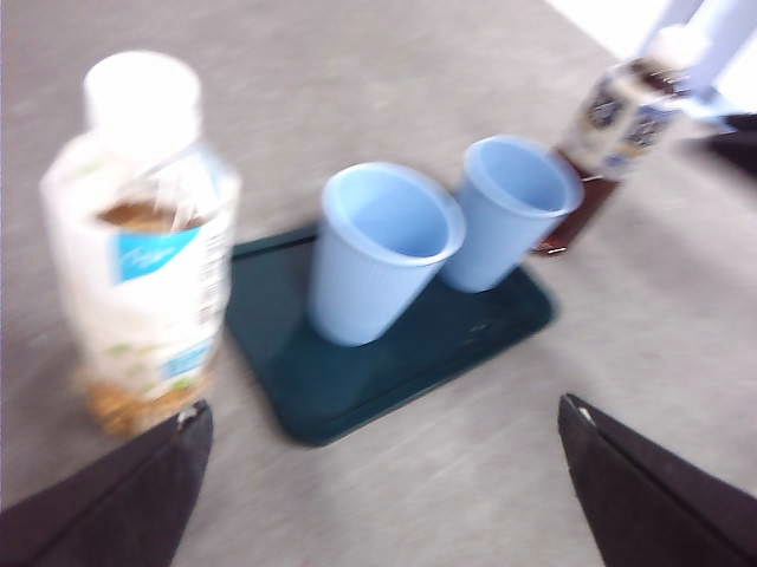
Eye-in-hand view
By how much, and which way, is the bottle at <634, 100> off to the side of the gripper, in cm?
right by 17.6 cm
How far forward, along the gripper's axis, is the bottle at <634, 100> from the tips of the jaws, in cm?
30.5 cm
